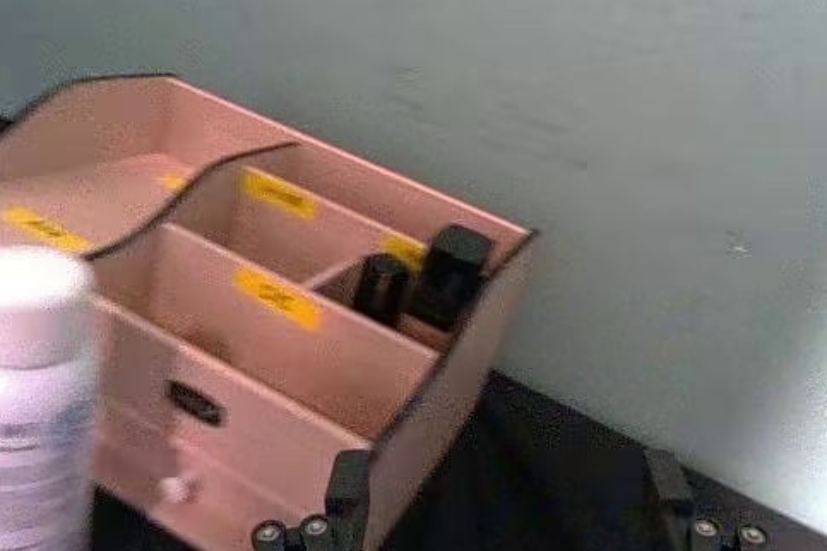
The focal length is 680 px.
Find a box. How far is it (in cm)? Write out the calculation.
Location: (228, 228)
Edges: (114, 494), (273, 121)
Size in pixels = sqrt((273 - 114)^2 + (494 - 121)^2) = 405 px
True size ≈ 23.6 cm
Depth = focal length * true size / size in pixels = 680 * 23.6 / 405 = 39.6 cm
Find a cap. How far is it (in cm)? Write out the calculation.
Location: (23, 296)
Edges: (25, 247), (25, 367)
Size in pixels = 367 - 247 = 120 px
True size ≈ 3.8 cm
Depth = focal length * true size / size in pixels = 680 * 3.8 / 120 = 21.5 cm
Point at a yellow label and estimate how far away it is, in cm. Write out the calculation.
Location: (266, 291)
Edges: (235, 273), (321, 321)
Size in pixels = sqrt((321 - 235)^2 + (321 - 273)^2) = 98 px
True size ≈ 5.0 cm
Depth = focal length * true size / size in pixels = 680 * 5.0 / 98 = 34.7 cm
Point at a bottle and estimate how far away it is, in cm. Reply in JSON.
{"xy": [16, 416], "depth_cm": 20.8}
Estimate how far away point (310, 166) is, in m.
0.432
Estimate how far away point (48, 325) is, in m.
0.204
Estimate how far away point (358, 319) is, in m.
0.316
